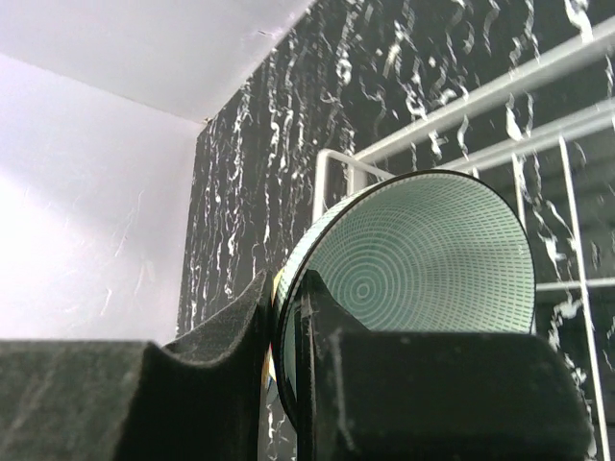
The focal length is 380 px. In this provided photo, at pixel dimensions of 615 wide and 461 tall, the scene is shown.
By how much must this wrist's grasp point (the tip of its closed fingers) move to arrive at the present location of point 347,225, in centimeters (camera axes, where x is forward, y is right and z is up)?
(0.6, 2.4, 2.0)

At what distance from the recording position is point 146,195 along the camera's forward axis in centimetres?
87.9

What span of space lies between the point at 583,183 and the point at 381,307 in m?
0.17

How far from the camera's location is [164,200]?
90.1cm

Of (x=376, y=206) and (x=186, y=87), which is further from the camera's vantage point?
(x=186, y=87)

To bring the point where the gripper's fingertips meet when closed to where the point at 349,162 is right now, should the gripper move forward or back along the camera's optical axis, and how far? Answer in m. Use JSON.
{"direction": "forward", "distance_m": 0.104}

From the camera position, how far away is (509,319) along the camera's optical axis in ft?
0.52

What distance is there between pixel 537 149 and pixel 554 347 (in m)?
0.14

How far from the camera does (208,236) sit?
0.78m

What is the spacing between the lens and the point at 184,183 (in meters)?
0.94

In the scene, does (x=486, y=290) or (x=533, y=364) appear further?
(x=486, y=290)

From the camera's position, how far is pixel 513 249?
0.16m

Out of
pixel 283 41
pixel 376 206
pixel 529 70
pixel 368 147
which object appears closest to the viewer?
pixel 376 206

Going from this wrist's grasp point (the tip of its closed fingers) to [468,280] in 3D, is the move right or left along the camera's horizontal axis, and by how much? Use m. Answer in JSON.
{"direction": "right", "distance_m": 0.081}

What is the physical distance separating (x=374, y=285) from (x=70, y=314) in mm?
781

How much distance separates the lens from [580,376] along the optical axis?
223mm

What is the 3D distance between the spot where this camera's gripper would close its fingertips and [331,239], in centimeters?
2.3

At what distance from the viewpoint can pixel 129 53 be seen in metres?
0.74

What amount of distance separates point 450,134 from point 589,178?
120 millimetres

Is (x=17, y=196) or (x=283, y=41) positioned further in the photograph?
(x=17, y=196)

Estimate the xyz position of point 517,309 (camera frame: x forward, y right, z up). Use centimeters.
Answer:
(15.7, 8.7, -3.2)

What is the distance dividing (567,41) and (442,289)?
0.22 metres

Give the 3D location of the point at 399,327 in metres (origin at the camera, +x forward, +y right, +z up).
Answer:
(0.180, 0.043, -0.044)

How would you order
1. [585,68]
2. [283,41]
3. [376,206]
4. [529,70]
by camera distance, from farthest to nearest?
[283,41] → [529,70] → [585,68] → [376,206]

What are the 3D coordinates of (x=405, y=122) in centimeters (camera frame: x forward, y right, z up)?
(37.9, 9.7, 11.2)

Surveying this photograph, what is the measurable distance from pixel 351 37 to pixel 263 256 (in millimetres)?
323

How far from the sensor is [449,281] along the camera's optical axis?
17.4 centimetres
